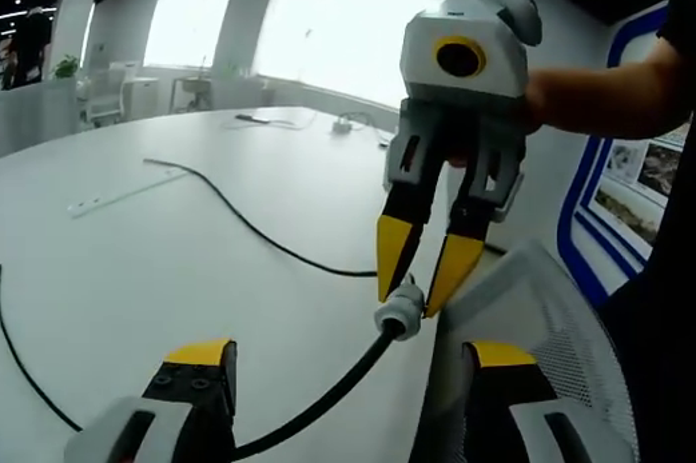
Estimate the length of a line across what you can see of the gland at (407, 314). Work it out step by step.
Real size ~ 2.1 cm
Endpoints: (388, 297), (420, 325)
Size in pixels = sqrt((420 - 388)**2 + (325 - 297)**2) = 43 px
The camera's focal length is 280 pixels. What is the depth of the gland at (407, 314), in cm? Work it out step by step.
Depth = focal length * real size / size in pixels = 280 * 2.1 / 43 = 13.7 cm
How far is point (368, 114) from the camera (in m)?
2.436
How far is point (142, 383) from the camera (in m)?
0.173
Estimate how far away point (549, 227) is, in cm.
205.3
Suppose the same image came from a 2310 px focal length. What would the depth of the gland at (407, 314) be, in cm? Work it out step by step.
Depth = focal length * real size / size in pixels = 2310 * 2.1 / 43 = 112.8 cm
